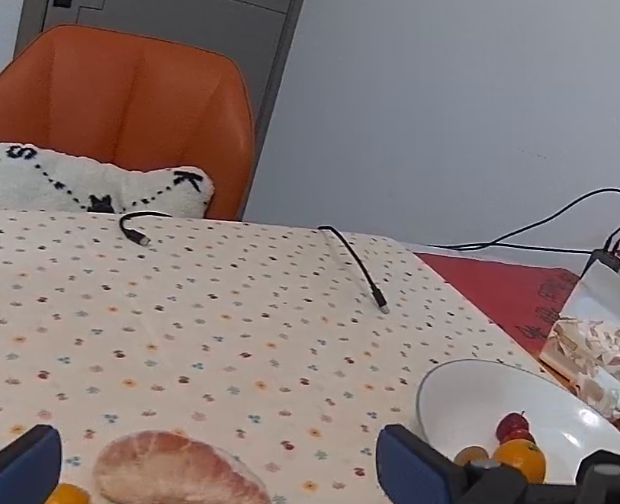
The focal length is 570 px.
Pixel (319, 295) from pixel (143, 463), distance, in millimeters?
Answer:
Close to 291 mm.
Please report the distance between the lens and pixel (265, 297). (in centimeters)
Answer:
The depth is 48.2 cm.
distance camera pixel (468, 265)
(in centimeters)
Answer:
Roughly 76.8 cm.
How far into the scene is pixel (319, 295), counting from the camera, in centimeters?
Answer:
Around 51.7 cm.
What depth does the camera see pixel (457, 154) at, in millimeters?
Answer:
1261 mm or so.
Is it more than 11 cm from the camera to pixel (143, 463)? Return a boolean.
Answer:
True
